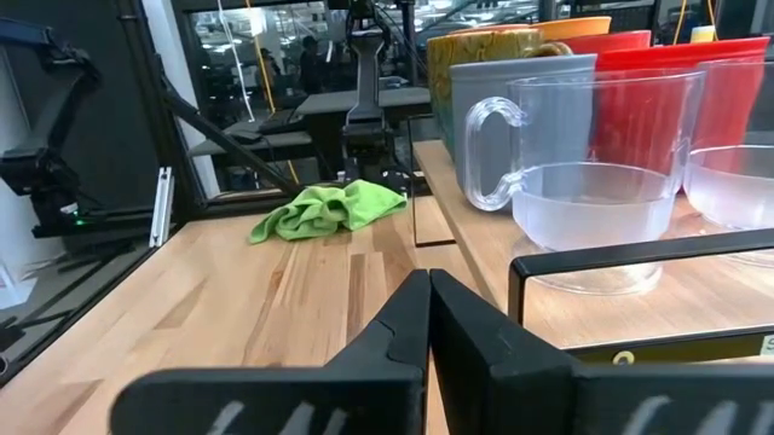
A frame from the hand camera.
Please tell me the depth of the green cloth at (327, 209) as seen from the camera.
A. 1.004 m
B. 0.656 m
B. 0.656 m
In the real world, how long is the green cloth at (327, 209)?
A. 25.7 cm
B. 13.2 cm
A. 25.7 cm
